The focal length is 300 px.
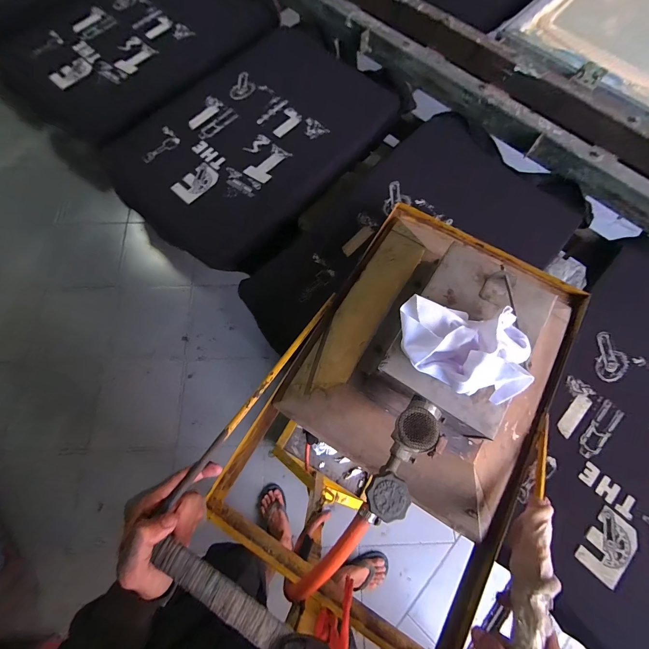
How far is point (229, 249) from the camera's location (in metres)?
0.626

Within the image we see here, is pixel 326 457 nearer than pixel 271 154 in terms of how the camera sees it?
No

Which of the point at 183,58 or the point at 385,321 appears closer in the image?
the point at 385,321

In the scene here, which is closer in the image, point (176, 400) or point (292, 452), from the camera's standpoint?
point (292, 452)

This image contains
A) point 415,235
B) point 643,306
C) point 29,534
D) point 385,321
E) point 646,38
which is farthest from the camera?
point 29,534

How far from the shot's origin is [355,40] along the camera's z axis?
726 millimetres

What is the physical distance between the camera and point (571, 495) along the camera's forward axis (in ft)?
1.567

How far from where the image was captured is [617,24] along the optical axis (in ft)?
2.433

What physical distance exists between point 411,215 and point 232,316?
1136mm

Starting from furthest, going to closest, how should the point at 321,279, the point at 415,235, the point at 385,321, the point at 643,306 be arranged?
the point at 643,306, the point at 321,279, the point at 415,235, the point at 385,321

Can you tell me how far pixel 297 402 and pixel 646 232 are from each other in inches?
30.80

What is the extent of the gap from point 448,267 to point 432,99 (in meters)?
0.560

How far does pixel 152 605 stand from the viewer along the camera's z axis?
0.317 metres

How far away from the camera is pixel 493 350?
30.3 centimetres

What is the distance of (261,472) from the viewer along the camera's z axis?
4.225 feet

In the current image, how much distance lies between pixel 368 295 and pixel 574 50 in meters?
0.856

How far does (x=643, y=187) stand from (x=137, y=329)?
70.63 inches

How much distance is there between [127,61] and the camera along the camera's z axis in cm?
72.5

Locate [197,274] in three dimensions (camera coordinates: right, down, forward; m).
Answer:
(-0.619, -0.246, 1.464)

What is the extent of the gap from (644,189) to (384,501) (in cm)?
75.5

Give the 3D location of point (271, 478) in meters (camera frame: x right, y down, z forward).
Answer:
(-0.227, 0.660, 1.289)

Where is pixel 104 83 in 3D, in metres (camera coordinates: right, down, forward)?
(-0.512, -0.560, 0.699)

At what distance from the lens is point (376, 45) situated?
717mm
